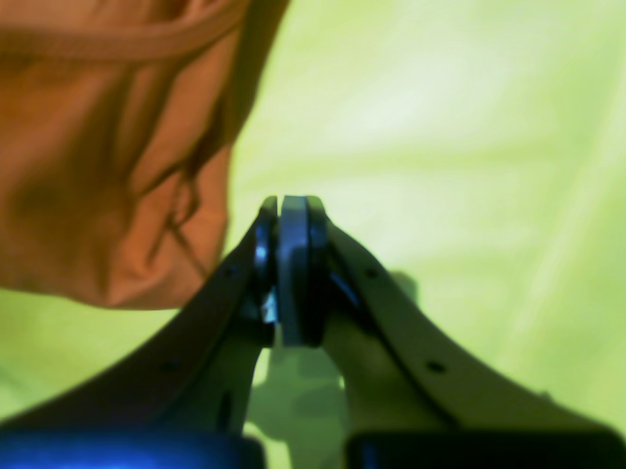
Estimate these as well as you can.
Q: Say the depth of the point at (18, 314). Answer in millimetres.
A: approximately 156 mm
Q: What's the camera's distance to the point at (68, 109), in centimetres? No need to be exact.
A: approximately 15 cm
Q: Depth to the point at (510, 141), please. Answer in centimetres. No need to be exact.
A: approximately 18 cm
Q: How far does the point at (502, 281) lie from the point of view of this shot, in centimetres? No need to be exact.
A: approximately 17 cm
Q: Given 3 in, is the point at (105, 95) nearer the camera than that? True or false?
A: false
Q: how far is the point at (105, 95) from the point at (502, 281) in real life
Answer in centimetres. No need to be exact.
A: approximately 20 cm
